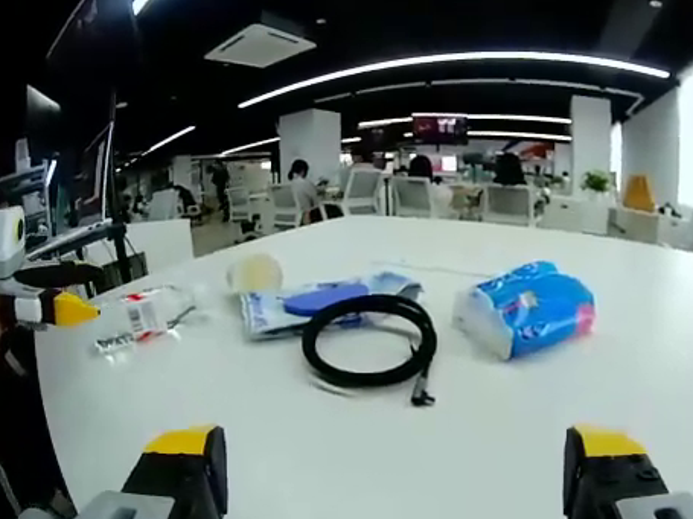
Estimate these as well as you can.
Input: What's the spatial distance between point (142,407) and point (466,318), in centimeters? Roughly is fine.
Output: approximately 33 centimeters
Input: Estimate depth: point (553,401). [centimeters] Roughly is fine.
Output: approximately 19 centimeters
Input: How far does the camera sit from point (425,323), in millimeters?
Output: approximately 292 millimeters
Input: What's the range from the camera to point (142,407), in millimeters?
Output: approximately 221 millimeters
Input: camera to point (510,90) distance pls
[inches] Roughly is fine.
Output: approximately 171 inches
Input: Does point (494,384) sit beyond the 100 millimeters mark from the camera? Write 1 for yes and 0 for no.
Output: 1
